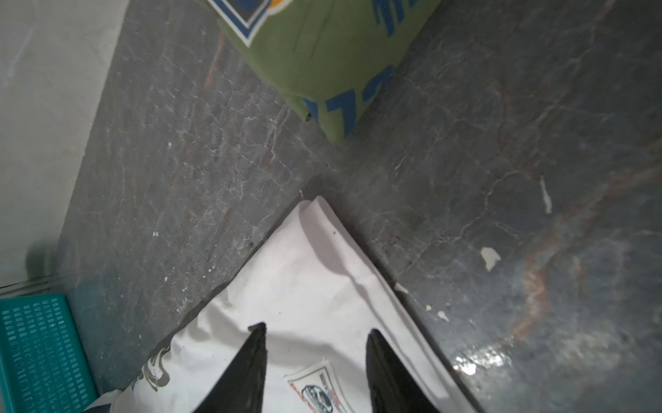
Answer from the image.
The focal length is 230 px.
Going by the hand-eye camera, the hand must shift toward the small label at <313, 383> down.
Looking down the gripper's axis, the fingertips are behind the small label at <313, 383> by 0.032 m.
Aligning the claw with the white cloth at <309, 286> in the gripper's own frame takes 0.010 m to the left and 0.026 m down.
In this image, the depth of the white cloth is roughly 0.155 m.
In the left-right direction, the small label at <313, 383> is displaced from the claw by 0.006 m to the left.
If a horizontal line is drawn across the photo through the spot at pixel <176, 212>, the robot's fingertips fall below it.
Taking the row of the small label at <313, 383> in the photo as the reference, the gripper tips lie above it.
